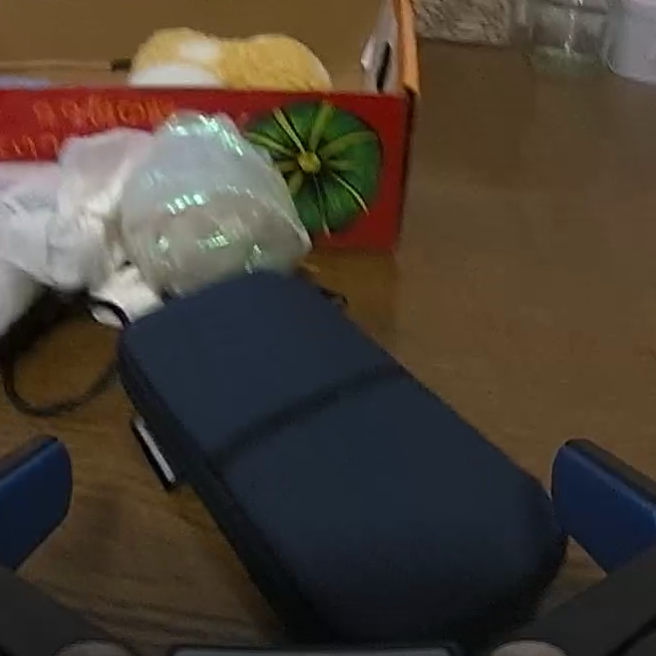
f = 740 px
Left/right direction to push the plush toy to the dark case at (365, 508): right.
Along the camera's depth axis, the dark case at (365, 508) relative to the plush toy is closer.
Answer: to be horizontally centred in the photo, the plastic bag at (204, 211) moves right.
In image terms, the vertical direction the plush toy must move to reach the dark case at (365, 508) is down.
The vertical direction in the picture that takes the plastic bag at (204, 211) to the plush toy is up.
